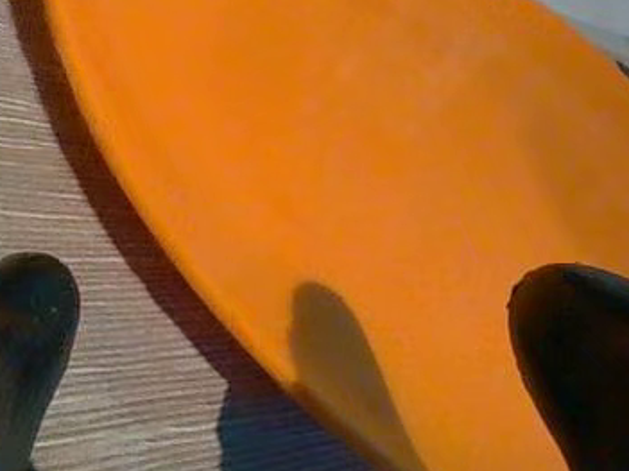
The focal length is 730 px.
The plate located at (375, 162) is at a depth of 173 mm.
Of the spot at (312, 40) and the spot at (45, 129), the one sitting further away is the spot at (312, 40).
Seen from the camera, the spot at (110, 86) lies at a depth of 128 mm.
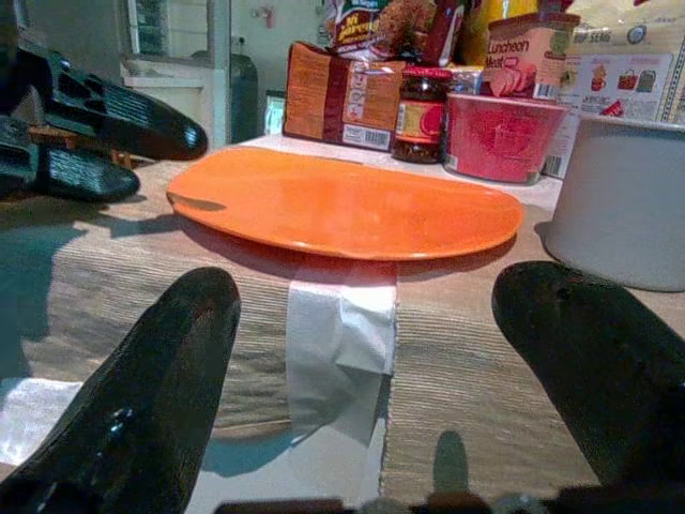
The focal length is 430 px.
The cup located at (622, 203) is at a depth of 218 mm.
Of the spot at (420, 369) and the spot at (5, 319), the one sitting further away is the spot at (5, 319).
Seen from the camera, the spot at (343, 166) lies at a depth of 383 mm.
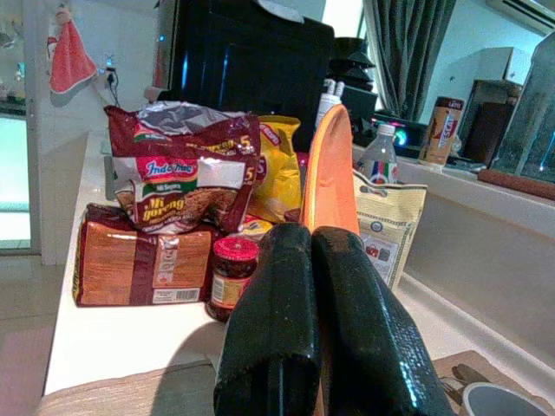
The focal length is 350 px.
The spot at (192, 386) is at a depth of 380 mm.
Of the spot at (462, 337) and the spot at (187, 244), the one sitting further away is the spot at (462, 337).
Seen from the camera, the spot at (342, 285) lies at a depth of 67 mm.
